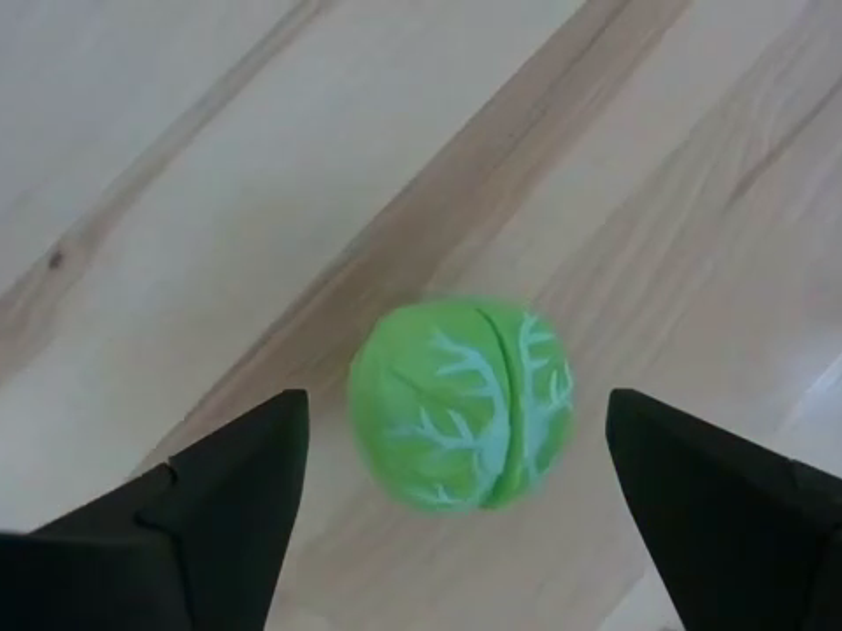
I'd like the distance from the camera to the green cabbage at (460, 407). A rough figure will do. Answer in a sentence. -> That's 11cm.
